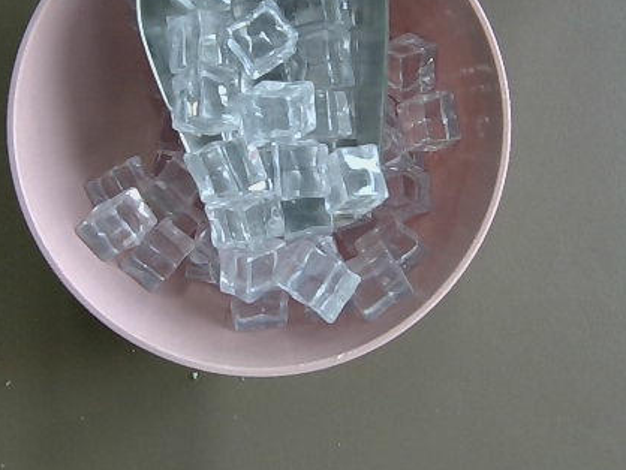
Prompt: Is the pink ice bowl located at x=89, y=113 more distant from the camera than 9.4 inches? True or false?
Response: True

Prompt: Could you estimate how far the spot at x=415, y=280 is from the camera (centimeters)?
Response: 29.3 centimeters

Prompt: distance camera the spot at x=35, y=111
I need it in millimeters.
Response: 280 millimeters

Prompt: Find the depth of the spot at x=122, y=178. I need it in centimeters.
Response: 31.8 centimeters

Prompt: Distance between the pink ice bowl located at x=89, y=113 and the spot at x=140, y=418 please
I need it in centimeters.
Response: 16.3 centimeters

